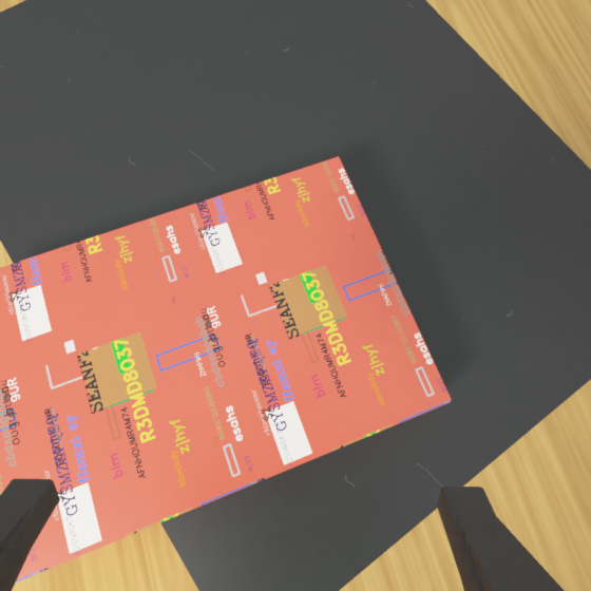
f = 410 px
Input: How far into the scene is the book at pixel 202,356, counting from the camera? Answer in cm.
Output: 19.2
Input: Does the spot at 113,476 lie beyond 30 cm of the camera? (Y/N)
Output: N
Input: I want to know how far the spot at 88,502 is from the camera. Answer in cm.
Output: 17.5
Input: the depth at the spot at 267,32? Answer in cm.
Output: 27.3
Input: Camera-to-spot at 80,585 range? Answer in cm.
Output: 18.9
Input: what depth is the spot at 170,76 at
Answer in cm.
Output: 26.2
